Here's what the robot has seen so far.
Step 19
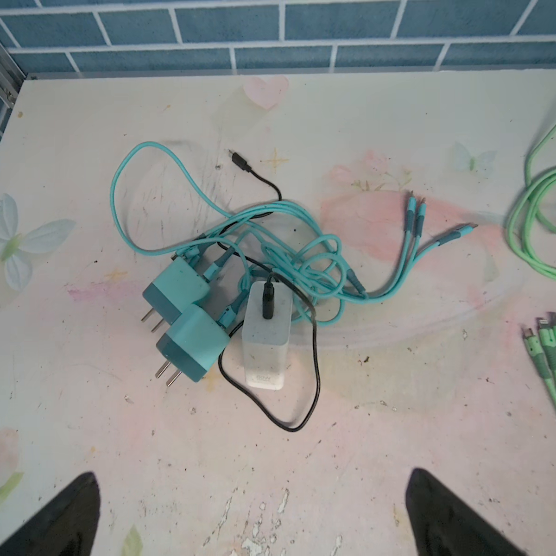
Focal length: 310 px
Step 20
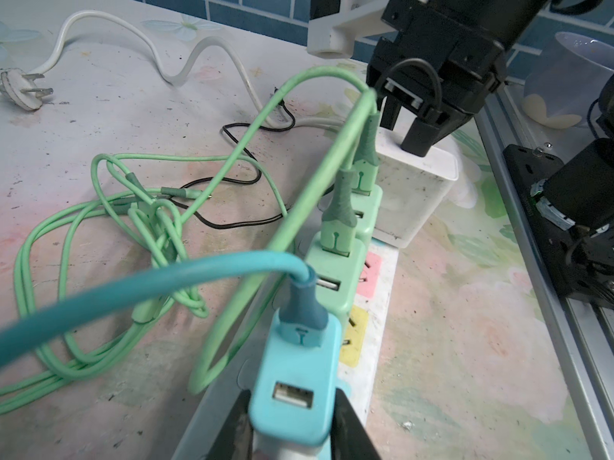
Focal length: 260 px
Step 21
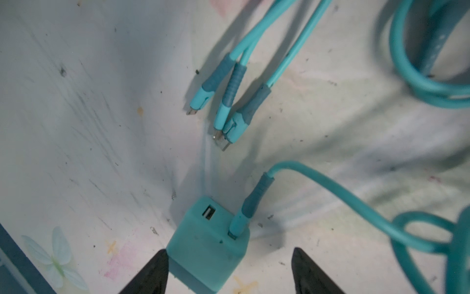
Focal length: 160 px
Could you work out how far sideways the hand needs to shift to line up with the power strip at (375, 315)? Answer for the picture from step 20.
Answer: 54 mm right
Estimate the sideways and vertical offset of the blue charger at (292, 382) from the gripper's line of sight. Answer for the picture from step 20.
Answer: 2 mm right, 19 mm up
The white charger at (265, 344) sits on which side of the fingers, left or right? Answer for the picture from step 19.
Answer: right
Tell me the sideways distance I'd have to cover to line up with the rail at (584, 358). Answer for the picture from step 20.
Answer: 225 mm right
